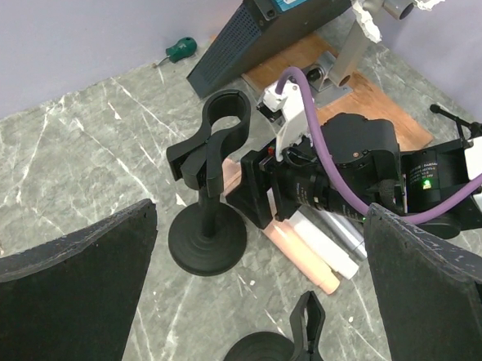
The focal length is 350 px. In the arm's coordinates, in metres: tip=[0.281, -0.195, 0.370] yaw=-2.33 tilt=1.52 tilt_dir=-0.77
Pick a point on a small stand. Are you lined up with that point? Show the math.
Small stand: at (207, 240)
Going straight down, the gripper lands at: (223, 349)
Offset right in the image ≈ -0.035 m
Offset up in the image ≈ 0.130 m
Image right, in the arm's axes = (cos(yaw), sin(yaw)) = (cos(-2.33), sin(-2.33)) = (-0.688, -0.725)
Image up, in the arm's axes = (-sin(yaw), cos(yaw)) = (0.725, -0.688)
Move = offset right * image right + offset up * image up = -0.035 * (-0.688, -0.725) + 0.130 * (0.725, -0.688) = (0.118, -0.064) m
Target = tip + move = (0.281, -0.195) + (0.118, -0.064) = (0.399, -0.259) m
Length of the move = sqrt(0.118^2 + (-0.064)^2) = 0.134 m
Lined up (within 0.02 m)? 0.134 >= 0.02, so no
